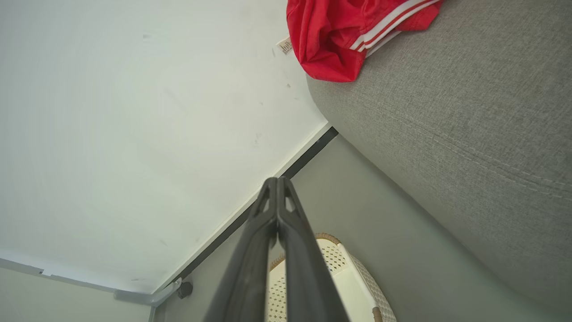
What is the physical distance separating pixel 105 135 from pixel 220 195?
0.383m

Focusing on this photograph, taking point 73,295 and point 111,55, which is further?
point 73,295

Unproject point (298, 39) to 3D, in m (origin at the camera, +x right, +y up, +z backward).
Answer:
(0.016, 0.186, -0.284)

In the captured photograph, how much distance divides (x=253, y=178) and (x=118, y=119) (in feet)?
1.421

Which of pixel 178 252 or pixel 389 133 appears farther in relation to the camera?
pixel 178 252

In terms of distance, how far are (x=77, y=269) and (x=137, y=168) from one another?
594 millimetres

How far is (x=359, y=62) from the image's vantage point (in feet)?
0.915

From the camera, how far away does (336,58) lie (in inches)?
11.70

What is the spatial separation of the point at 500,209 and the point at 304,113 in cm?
59.0

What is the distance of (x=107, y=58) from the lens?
19.35 inches

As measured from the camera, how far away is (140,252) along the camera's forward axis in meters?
0.877

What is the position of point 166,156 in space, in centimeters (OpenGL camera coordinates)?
(-37.6, 7.1, -66.7)

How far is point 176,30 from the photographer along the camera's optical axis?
49.5 cm

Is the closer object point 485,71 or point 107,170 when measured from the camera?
point 485,71

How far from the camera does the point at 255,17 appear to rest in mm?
517

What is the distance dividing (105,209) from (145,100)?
16.86 inches

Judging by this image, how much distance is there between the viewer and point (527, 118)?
0.142 m

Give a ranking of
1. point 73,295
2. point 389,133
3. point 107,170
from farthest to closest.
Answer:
point 73,295
point 107,170
point 389,133

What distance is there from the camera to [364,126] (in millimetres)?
314

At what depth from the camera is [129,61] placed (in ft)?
1.663

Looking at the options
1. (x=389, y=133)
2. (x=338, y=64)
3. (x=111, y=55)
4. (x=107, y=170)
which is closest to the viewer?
(x=389, y=133)

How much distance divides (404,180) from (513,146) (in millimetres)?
145

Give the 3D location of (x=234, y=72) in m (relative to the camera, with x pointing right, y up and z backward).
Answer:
(-0.140, 0.288, -0.577)
